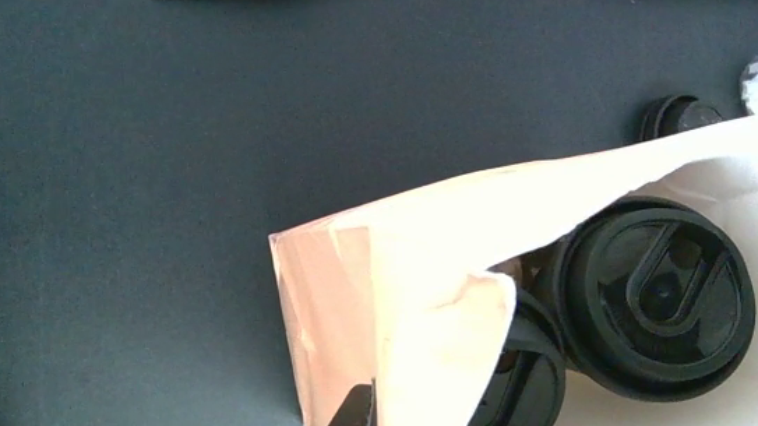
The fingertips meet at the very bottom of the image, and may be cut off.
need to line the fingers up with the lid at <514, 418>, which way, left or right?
Right

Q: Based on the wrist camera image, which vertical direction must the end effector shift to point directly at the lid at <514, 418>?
Down

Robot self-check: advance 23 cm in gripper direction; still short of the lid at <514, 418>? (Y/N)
N

